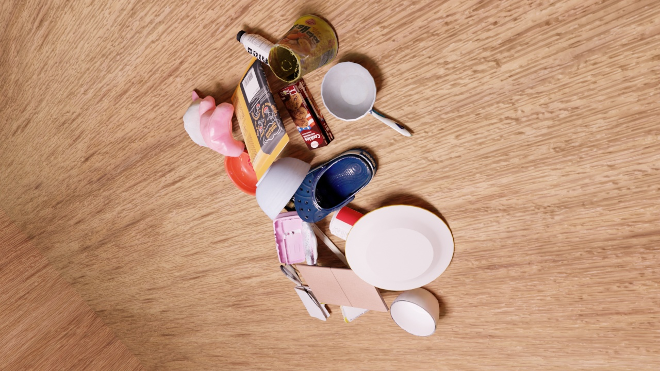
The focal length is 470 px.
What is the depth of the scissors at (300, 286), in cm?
128.4
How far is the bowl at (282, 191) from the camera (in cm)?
104.3
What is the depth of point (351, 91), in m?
0.855
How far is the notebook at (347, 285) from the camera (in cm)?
115.1
